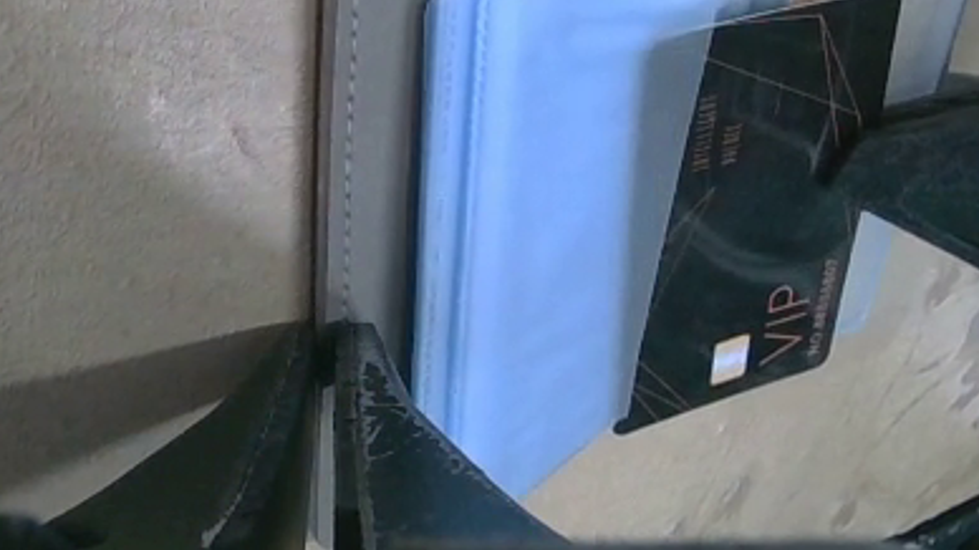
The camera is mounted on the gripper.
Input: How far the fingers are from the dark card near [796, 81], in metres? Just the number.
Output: 0.097
